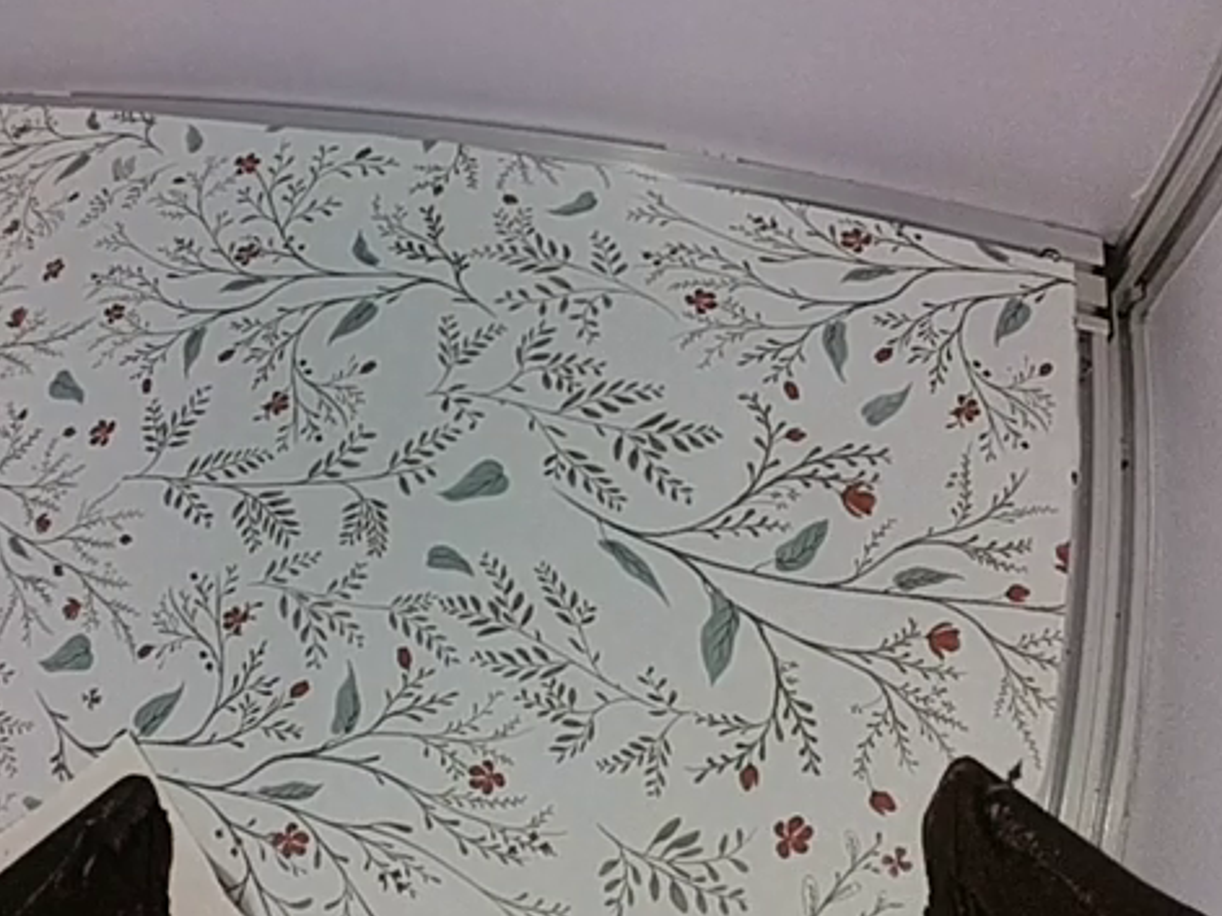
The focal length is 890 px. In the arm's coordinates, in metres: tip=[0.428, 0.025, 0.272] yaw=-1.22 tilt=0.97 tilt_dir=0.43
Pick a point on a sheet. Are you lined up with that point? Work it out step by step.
Sheet: at (546, 548)
Going straight down, the gripper lands at: (622, 837)
Offset right in the image: about -0.028 m
Offset up in the image: about 0.126 m
Image right, in the arm's axes = (cos(yaw), sin(yaw)) = (cos(-1.22), sin(-1.22)) = (0.344, -0.939)
Image up, in the arm's axes = (-sin(yaw), cos(yaw)) = (0.939, 0.344)
Move = offset right * image right + offset up * image up = -0.028 * (0.344, -0.939) + 0.126 * (0.939, 0.344) = (0.109, 0.070) m
Target = tip + move = (0.428, 0.025) + (0.109, 0.070) = (0.537, 0.095) m
Distance to move = sqrt(0.109^2 + 0.070^2) = 0.130 m
Lined up (within 0.02 m)? 0.130 >= 0.02, so no
